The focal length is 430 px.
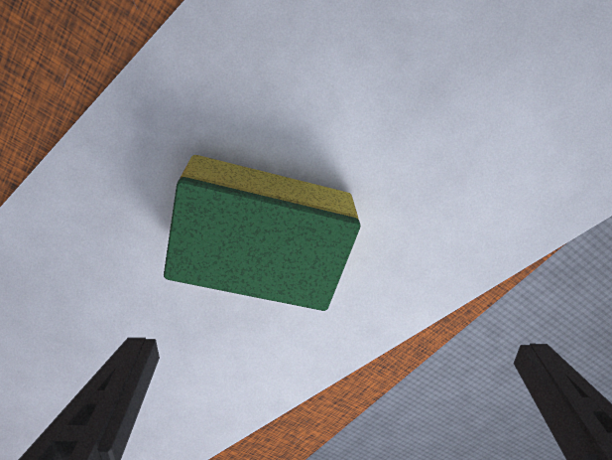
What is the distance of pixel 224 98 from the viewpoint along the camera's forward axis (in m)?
0.219

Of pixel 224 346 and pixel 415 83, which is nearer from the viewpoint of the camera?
pixel 415 83

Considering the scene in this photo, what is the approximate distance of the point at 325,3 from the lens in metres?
0.200

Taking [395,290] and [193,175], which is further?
[395,290]

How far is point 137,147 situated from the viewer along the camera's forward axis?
0.230 m

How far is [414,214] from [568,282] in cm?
129.7

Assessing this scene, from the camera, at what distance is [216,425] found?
0.349 metres

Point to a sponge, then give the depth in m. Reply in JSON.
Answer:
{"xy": [259, 233], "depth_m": 0.217}

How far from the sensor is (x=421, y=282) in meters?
0.283

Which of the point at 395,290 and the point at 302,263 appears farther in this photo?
the point at 395,290

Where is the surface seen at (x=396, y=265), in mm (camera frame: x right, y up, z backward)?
(58, -23, -275)

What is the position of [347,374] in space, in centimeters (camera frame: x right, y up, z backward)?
(3.1, -10.8, -32.4)

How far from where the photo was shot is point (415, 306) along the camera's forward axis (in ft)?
0.960

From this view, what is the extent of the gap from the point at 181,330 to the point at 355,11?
224 mm

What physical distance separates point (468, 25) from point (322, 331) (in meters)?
0.204

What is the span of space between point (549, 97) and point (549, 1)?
46mm

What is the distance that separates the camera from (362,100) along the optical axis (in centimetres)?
22.2

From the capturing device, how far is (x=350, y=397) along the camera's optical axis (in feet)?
1.118
